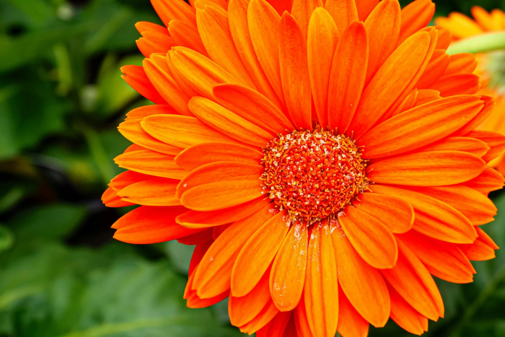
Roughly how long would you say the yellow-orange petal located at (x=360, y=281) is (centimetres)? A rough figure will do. The length of the yellow-orange petal located at (x=360, y=281) is about 2 centimetres.
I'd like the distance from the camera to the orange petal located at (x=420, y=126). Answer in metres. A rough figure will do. The orange petal located at (x=420, y=126) has a depth from the camera of 0.19 metres.
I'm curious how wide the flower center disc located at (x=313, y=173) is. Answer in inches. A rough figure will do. Side to side, the width of the flower center disc located at (x=313, y=173) is about 1 inch.
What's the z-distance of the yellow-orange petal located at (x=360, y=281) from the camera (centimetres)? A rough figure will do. Along the camera's viewing axis, the yellow-orange petal located at (x=360, y=281) is 19 centimetres out.
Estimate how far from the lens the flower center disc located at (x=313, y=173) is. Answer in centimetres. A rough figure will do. The flower center disc located at (x=313, y=173) has a depth from the camera of 21 centimetres.
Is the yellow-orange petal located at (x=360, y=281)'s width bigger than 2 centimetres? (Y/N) N
